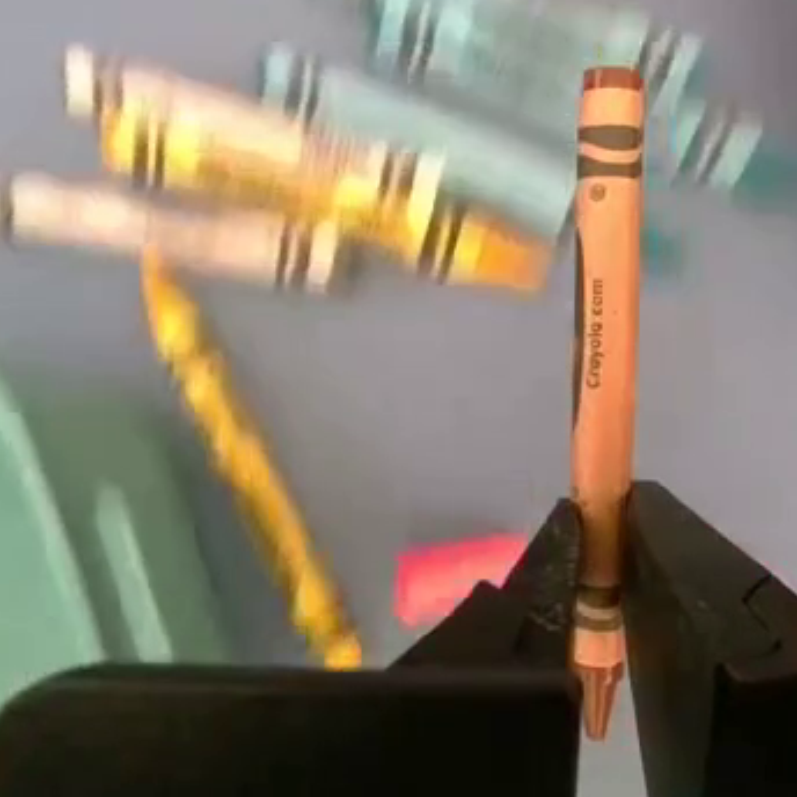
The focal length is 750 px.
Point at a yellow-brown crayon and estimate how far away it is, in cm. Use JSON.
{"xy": [612, 105], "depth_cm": 9.1}
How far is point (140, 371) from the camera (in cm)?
15.2
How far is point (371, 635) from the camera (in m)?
0.150
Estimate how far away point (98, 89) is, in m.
0.149
